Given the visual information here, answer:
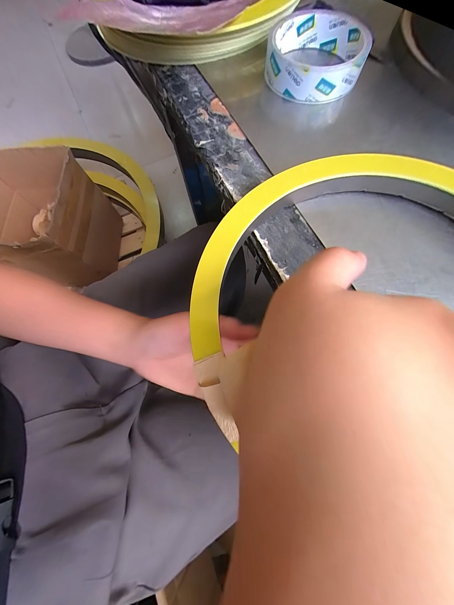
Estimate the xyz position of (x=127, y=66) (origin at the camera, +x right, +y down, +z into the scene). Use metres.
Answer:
(-0.201, -0.473, 0.441)

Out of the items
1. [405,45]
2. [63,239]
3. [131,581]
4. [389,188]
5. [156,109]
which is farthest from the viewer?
[63,239]

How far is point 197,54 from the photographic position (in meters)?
0.22

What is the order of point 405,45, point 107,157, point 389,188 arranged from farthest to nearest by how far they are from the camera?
point 107,157, point 405,45, point 389,188

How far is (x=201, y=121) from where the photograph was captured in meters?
0.21

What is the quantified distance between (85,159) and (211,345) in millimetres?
1109

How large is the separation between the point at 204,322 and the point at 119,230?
2.962 ft

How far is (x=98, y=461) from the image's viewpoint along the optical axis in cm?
24.1

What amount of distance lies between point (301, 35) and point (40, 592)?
58.4cm

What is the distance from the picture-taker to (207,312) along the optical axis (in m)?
0.14

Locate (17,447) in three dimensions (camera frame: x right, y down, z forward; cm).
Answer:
(-20.4, 14.0, 22.2)

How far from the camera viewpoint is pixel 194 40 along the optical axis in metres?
0.21

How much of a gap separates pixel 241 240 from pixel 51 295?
222 millimetres

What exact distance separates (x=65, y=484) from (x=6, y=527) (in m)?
0.04

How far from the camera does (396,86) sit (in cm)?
21.7

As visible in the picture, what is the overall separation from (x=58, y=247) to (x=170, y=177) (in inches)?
27.48

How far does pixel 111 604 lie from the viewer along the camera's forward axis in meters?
0.27

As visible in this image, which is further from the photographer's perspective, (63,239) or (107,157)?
(107,157)

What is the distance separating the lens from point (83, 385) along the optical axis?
0.931 feet

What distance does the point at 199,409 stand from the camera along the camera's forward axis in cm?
33.9

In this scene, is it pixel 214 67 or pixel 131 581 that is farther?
pixel 131 581

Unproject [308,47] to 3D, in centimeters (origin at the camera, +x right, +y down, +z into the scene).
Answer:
(8.4, -26.6, 23.3)
